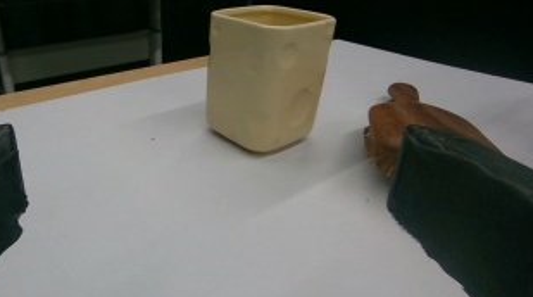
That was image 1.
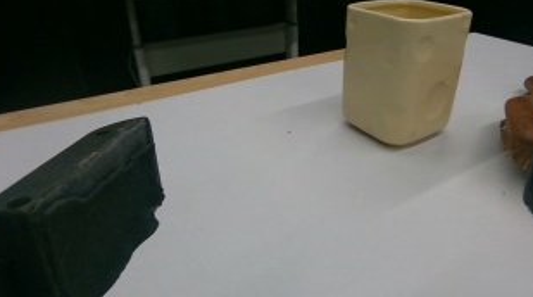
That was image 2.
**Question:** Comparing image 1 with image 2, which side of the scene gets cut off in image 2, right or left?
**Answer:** right

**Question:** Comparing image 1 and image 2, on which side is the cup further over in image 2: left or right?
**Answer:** right

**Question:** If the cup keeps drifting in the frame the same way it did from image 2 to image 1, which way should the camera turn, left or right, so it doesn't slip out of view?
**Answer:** left

